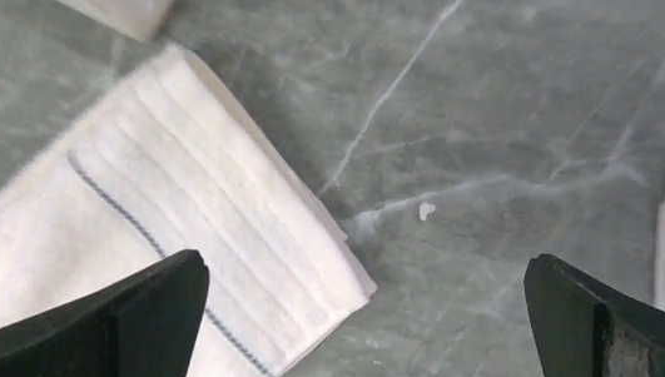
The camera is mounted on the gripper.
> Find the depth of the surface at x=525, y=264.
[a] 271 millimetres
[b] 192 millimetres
a
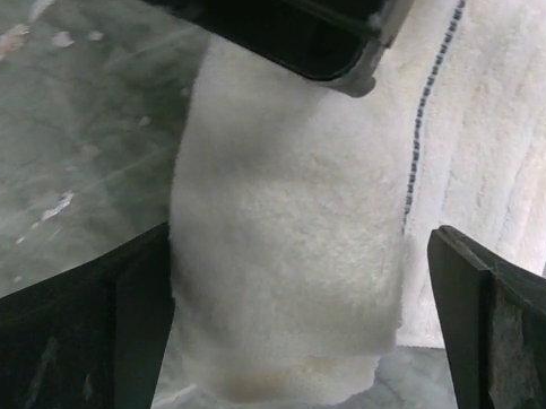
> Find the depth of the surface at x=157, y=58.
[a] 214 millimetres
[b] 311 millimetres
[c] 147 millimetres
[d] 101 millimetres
c
